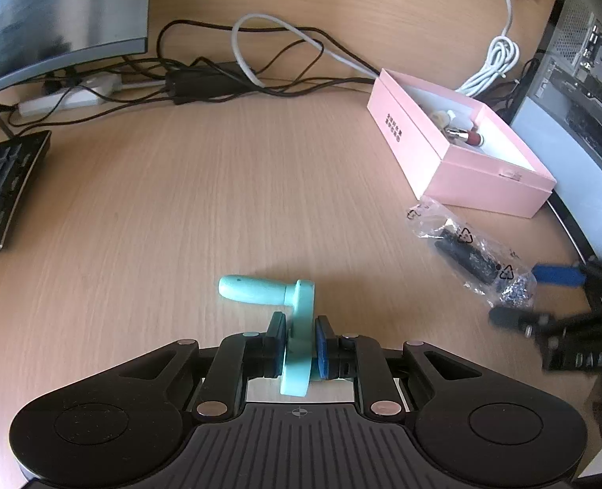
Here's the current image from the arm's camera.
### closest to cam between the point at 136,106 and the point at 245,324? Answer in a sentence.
When the point at 136,106 and the point at 245,324 are compared by distance to the camera, the closer is the point at 245,324.

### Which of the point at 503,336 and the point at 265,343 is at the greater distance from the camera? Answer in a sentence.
Looking at the point at 503,336 and the point at 265,343, the one further back is the point at 503,336.

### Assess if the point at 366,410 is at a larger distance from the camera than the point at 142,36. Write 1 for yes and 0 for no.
0

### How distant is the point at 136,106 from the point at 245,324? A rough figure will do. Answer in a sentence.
The point at 245,324 and the point at 136,106 are 32 cm apart.

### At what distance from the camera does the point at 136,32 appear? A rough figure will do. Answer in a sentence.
The point at 136,32 lies at roughly 19 cm from the camera.

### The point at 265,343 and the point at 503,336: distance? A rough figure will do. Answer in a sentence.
Between the point at 265,343 and the point at 503,336, the distance is 20 cm.

